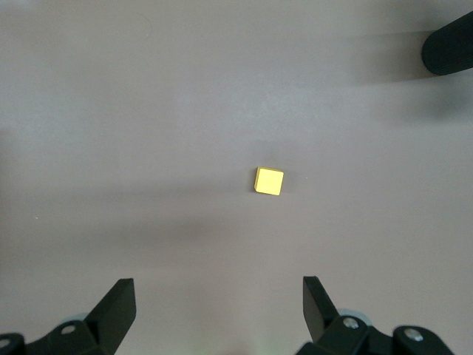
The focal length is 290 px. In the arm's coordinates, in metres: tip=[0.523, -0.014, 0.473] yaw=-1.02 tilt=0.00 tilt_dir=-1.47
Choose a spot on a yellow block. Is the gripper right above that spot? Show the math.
Yellow block: at (268, 183)
Going straight down, the gripper lands at: (231, 180)
Offset right in the picture ≈ 0.079 m
Offset up in the picture ≈ -0.002 m
Picture right, in the arm's axes = (cos(yaw), sin(yaw)) = (cos(-1.02), sin(-1.02)) = (0.523, -0.852)
Picture up, in the arm's axes = (-sin(yaw), cos(yaw)) = (0.852, 0.523)
Move = offset right × picture right + offset up × picture up = 0.079 × (0.523, -0.852) + (-0.002) × (0.852, 0.523) = (0.040, -0.068) m
Target = tip + move = (0.523, -0.014) + (0.040, -0.068) = (0.563, -0.082) m
Length of the move = √(0.040² + (-0.068)²) = 0.079 m
Lined up (within 0.02 m)? 0.079 ≥ 0.02, so no
